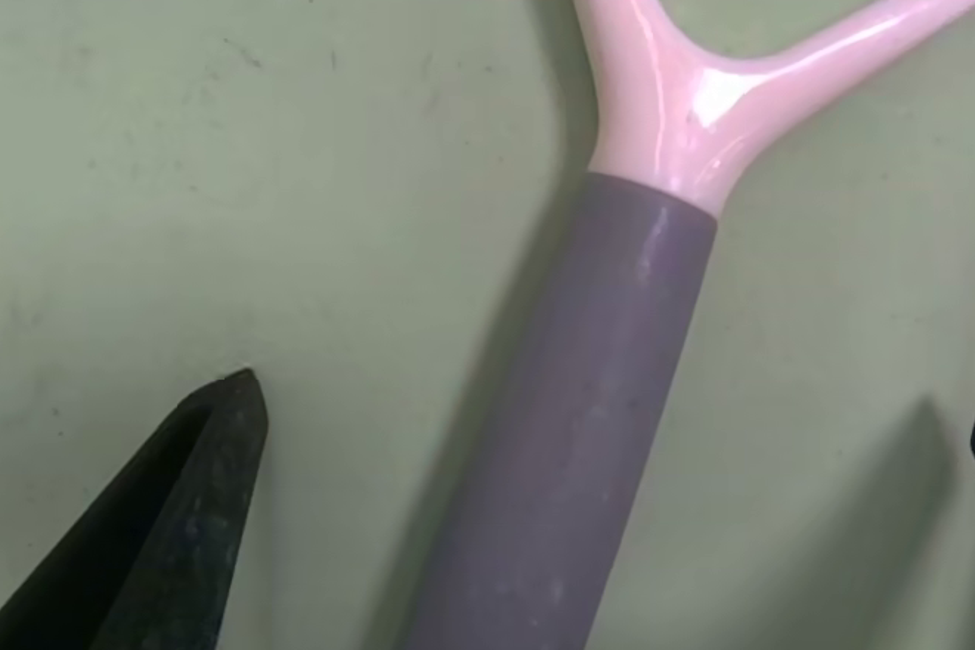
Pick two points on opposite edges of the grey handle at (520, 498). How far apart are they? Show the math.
True size ≈ 2.1 cm
Endpoints: (465, 478), (621, 536)
Size in pixels = sqrt((621 - 465)^2 + (536 - 478)^2) = 166 px
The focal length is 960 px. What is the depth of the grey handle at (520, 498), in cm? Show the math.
Depth = focal length * true size / size in pixels = 960 * 2.1 / 166 = 12.1 cm
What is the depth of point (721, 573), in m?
0.14
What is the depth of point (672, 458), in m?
0.13
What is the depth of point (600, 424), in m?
0.11
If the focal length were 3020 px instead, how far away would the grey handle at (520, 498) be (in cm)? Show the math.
Depth = focal length * true size / size in pixels = 3020 * 2.1 / 166 = 38.2 cm
